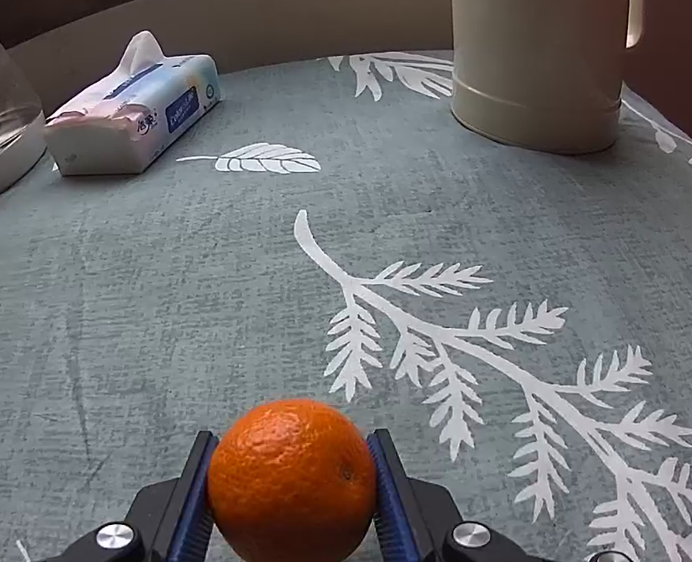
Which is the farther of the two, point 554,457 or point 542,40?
point 542,40

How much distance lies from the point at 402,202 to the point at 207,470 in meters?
0.176

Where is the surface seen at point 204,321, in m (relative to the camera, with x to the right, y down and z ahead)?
(-0.058, 0.016, 0.195)

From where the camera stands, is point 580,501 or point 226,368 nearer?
point 580,501

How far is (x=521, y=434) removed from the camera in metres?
0.143

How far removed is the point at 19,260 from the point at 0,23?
438 mm

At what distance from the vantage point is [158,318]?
200 mm

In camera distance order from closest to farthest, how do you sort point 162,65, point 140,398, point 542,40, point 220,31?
1. point 140,398
2. point 542,40
3. point 162,65
4. point 220,31

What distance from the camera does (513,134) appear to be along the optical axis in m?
0.290

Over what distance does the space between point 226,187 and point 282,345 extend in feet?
0.414

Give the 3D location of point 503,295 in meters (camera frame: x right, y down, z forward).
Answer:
(0.064, 0.005, 0.190)

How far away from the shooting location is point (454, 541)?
0.075 meters

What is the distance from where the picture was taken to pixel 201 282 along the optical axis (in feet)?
0.697

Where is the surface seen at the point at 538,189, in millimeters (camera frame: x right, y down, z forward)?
(105, -50, 246)

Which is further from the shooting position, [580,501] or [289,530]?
[580,501]

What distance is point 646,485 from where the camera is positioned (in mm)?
123

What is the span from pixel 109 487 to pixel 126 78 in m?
0.320

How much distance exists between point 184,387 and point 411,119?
24.3 centimetres

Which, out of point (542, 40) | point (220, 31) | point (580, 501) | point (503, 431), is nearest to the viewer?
point (580, 501)

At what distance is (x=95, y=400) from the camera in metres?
0.169

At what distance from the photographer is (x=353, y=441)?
0.099 meters

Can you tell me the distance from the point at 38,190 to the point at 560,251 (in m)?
0.359

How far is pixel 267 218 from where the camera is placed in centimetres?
24.0
